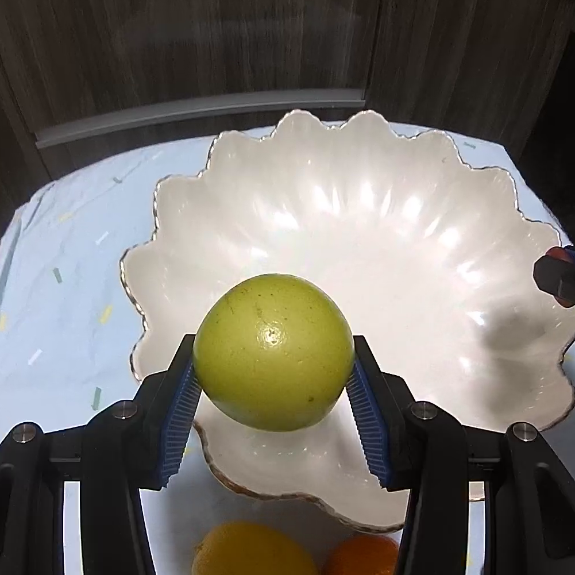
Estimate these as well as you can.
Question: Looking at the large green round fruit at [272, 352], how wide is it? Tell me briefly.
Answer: About 4.2 centimetres, judging by the image.

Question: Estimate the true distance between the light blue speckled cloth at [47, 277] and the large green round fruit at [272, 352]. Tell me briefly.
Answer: roughly 24.6 centimetres

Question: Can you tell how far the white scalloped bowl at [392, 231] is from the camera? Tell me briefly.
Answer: Depth: 27.6 centimetres.

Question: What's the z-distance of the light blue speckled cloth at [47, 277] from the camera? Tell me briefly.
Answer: Around 24.5 centimetres.

